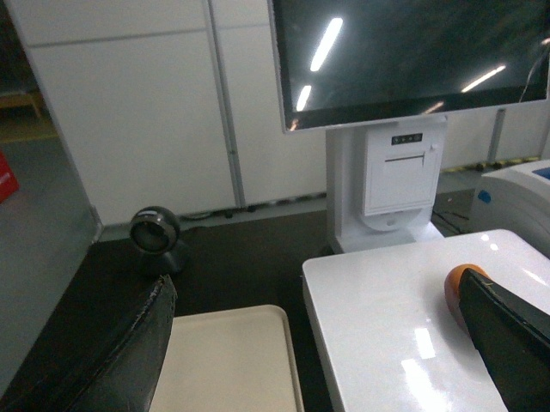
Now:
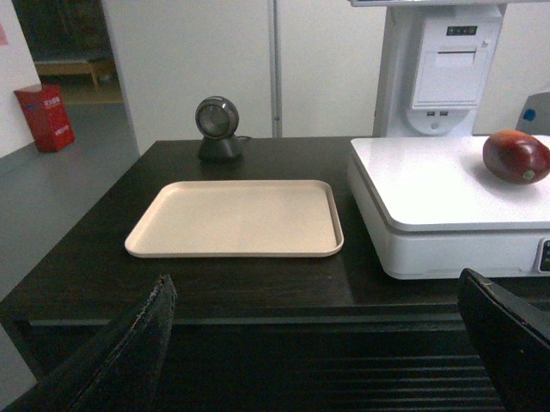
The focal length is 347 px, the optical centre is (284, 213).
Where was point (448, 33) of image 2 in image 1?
[393, 143]
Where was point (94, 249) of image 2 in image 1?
out of view
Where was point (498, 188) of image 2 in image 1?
[463, 350]
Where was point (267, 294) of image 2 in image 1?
out of view
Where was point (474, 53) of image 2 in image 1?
[423, 157]
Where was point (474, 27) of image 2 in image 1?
[420, 135]
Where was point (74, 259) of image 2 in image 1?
out of view
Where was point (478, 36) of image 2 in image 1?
[424, 142]
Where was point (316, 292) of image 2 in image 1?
out of view
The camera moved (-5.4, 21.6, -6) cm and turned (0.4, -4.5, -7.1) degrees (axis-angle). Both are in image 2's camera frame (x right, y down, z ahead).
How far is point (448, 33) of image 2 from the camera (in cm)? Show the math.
Match in image 1: (393, 143)
Lens distortion: small
Without the rotation = (393, 143) rotated by (-0.4, 4.5, 7.1) degrees = (432, 160)
Parallax in y = 160 - 33 = 127 px
Pixels from centre = 160 - 213 = -53 px
Depth = (focal length * move down - pixels from centre * move ahead) / parallax = (347 * 21.6 - (-53) * (-6)) / 127 = (7495.2 - 318) / 127 = 7177.2 / 127 = 56.5 cm
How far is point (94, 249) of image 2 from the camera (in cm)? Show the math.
Match in image 1: out of view, so can't triangulate
Estimated depth ~ 49.0 cm
